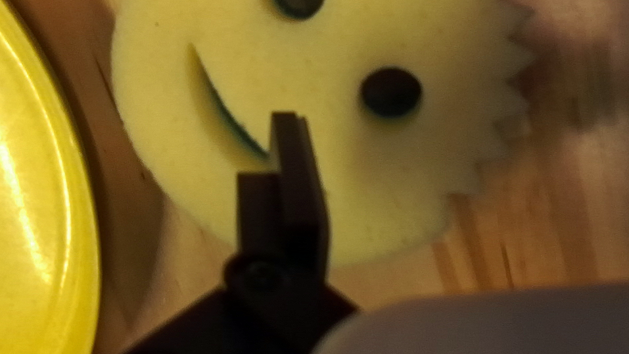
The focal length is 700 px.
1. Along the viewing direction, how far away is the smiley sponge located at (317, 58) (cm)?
In this image, the depth of the smiley sponge located at (317, 58) is roughly 17.4 centimetres.
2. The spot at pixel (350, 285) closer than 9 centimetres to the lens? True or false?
False
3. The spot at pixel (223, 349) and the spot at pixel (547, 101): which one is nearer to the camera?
Between the spot at pixel (223, 349) and the spot at pixel (547, 101), the one closer to the camera is the spot at pixel (223, 349).
